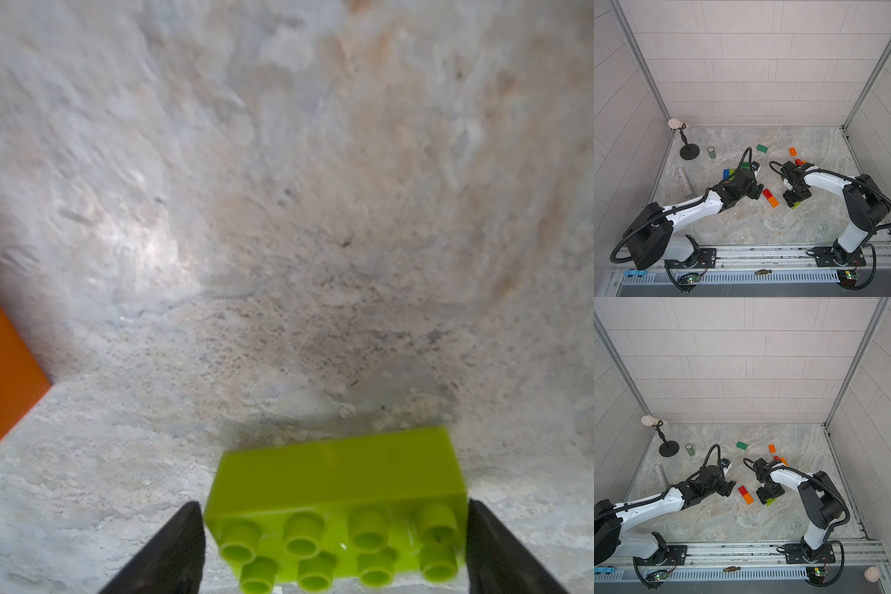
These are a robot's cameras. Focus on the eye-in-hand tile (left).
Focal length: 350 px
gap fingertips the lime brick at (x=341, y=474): 1.6 centimetres
